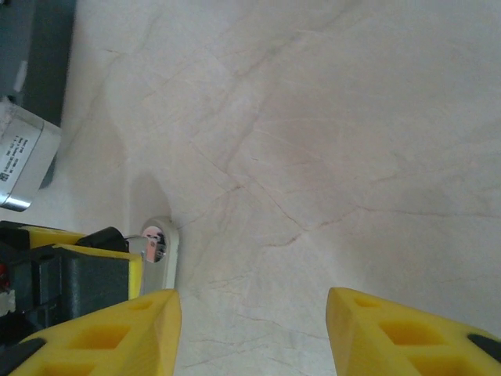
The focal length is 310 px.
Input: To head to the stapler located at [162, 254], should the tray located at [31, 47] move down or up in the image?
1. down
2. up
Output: 1
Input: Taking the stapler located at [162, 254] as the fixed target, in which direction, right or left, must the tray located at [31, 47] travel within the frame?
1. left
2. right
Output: 2
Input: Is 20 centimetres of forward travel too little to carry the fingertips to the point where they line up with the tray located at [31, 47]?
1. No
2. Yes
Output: 2
